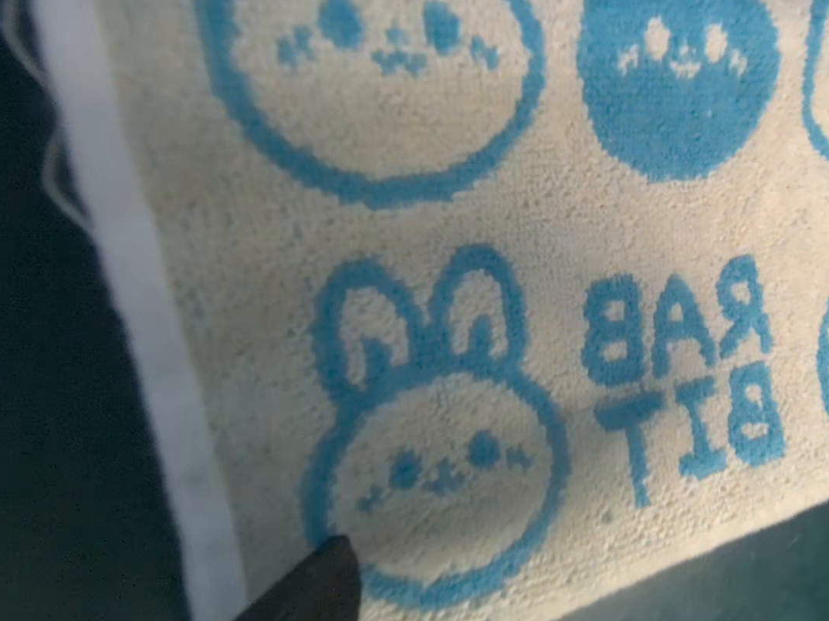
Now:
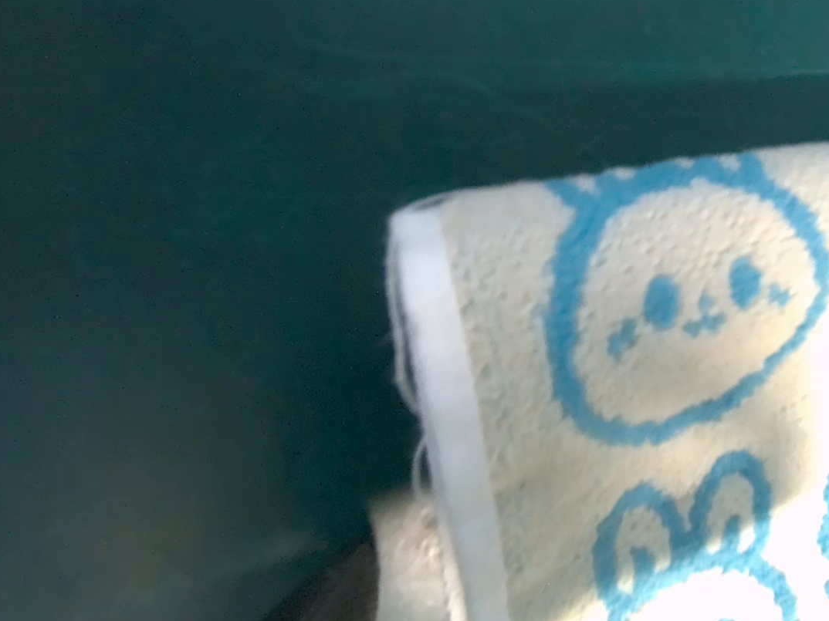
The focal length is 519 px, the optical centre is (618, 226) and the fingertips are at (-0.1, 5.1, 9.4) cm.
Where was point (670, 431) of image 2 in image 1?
[389, 197]
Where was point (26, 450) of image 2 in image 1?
out of view
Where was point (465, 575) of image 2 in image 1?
[120, 295]
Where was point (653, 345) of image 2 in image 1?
[337, 66]
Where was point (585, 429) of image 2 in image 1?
[261, 146]
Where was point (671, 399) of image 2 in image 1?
[378, 150]
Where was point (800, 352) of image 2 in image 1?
[531, 137]
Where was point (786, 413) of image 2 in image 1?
[529, 209]
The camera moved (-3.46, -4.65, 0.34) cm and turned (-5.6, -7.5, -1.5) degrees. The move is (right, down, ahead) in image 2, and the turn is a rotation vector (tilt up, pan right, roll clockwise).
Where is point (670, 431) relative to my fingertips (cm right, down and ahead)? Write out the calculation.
Same point in image 1: (389, 197)
Lens distortion: small
Corrected for the turn = (389, 197) rotated by (5.6, 7.5, 1.5) degrees = (466, 143)
Parallax in y = 143 − 431 = -288 px
Pixels from centre = 143 − 226 = -83 px
Depth = (focal length × move down − pixels from centre × move ahead) ÷ parallax = (519 × (-4.65) − (-83) × 0.34) ÷ (-288) = (-2413.35 − (-28.22)) ÷ (-288) = -2385.13 ÷ (-288) = 8.3 cm
Right of the camera ≈ 0.8 cm
Down from the camera ≈ 3.0 cm
Offset = (right, down, depth) − fingertips = (0.8, 3.0, 8.3) − (-0.1, 5.1, 9.4) = (0.9, -2.1, -1.1) cm
Between the fingers? no
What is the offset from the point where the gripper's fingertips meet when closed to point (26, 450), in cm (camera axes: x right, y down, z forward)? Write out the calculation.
Same point in image 1: out of view, so can't triangulate
Depth by eye ≈ 7.8 cm
Right of the camera ≈ -9.0 cm
Down from the camera ≈ 3.2 cm
Offset = (right, down, depth) − fingertips = (-9.0, 3.2, 7.8) − (-0.1, 5.1, 9.4) = (-8.9, -1.9, -1.6) cm
Between the fingers? no
